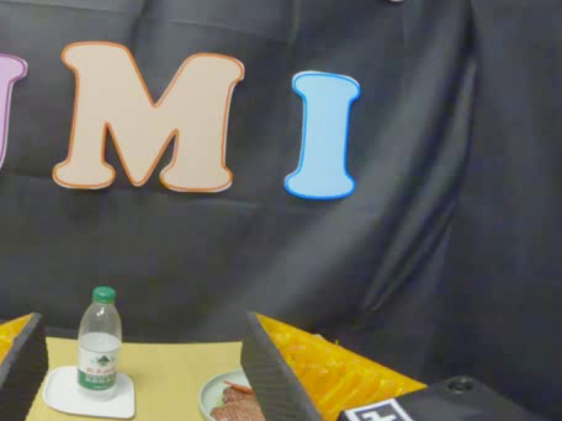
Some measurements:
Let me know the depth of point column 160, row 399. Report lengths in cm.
Somewhere near 55.7 centimetres.
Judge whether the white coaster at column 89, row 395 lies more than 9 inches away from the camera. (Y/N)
Y
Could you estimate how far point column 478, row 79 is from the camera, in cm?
101.6 centimetres from the camera.
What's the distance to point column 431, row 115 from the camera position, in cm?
Its depth is about 96.1 centimetres.
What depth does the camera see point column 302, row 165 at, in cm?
Roughly 86.4 centimetres.
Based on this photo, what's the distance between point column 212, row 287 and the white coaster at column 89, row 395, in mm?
It's about 386 millimetres.
